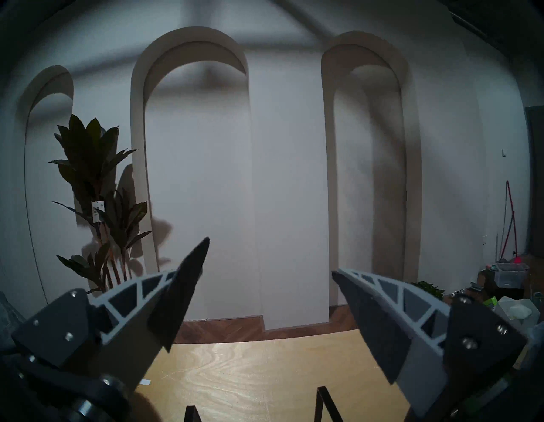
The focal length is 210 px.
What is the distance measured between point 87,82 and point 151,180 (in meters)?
0.861

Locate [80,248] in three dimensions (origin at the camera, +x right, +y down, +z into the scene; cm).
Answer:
(-155.4, 31.0, 146.3)

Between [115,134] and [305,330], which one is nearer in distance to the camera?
[115,134]

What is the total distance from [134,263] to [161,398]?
1329mm

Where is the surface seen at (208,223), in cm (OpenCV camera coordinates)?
(-46.2, 9.4, 155.1)

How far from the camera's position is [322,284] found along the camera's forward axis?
58.28 inches

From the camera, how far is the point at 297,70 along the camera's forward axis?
4.288 feet

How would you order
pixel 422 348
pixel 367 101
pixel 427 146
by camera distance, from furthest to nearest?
1. pixel 367 101
2. pixel 427 146
3. pixel 422 348

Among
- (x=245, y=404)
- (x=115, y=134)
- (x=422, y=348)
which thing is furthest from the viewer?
(x=115, y=134)

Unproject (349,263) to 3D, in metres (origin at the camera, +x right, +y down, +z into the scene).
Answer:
(0.671, 0.445, 1.697)

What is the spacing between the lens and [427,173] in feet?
4.828

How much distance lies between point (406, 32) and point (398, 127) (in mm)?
838

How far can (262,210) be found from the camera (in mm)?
1379

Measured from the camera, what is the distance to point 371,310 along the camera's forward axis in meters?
0.077

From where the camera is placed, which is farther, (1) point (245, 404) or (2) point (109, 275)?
(2) point (109, 275)

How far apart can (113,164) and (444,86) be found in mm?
2538

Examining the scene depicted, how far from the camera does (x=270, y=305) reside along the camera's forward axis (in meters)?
1.461

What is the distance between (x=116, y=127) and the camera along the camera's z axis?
3.385 ft

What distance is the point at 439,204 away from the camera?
151.1cm

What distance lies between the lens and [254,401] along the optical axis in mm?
266

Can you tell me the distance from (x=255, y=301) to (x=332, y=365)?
1.433 metres

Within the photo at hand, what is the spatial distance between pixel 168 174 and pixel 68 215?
0.935 metres
